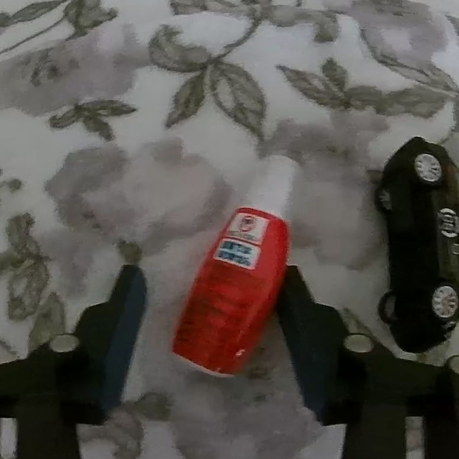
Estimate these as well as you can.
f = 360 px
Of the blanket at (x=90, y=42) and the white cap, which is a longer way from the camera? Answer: the blanket
